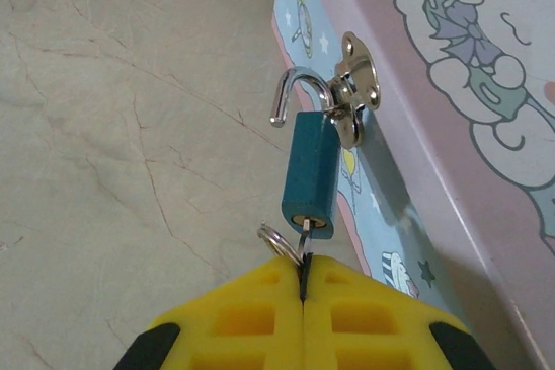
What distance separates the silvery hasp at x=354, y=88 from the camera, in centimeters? about 10 centimeters
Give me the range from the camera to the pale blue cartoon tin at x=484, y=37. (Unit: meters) about 0.10 meters
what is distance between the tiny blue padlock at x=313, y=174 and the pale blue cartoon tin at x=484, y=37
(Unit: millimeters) about 56 millimeters
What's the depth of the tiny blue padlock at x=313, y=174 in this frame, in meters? about 0.09 meters
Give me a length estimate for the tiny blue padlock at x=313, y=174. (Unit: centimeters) about 3 centimeters
